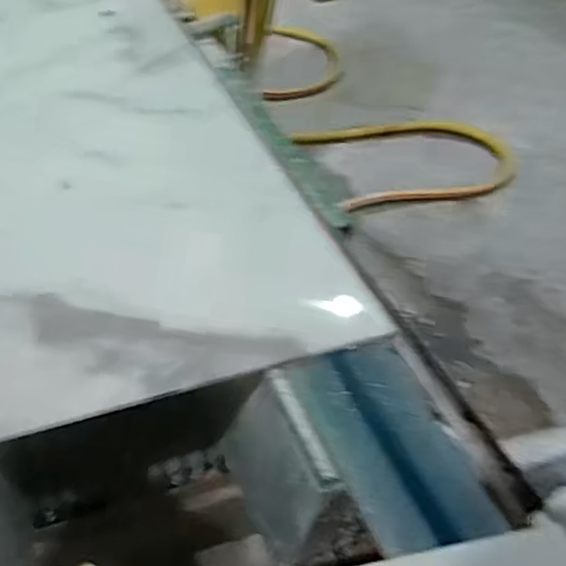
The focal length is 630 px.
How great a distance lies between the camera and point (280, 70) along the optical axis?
2.112 metres

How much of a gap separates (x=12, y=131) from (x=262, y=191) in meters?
0.394

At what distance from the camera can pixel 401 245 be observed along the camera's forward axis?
1.993 meters

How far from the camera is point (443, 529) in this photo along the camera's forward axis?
59.4 centimetres

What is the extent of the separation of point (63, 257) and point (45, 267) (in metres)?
0.033

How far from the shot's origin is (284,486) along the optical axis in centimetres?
74.2

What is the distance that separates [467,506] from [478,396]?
42.24 inches

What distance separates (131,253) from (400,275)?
3.564ft

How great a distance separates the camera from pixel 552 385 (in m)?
1.728

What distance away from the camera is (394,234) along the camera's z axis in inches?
78.17

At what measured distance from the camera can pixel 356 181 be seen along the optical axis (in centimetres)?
228.0

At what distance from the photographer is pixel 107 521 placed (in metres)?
0.968

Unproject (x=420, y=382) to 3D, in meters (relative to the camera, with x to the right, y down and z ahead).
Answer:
(0.132, 0.108, 0.709)

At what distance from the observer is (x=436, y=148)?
2.219m

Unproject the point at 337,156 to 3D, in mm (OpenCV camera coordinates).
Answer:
(147, -412, 2251)

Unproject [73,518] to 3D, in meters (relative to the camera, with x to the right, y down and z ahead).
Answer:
(-0.338, 0.382, 0.939)
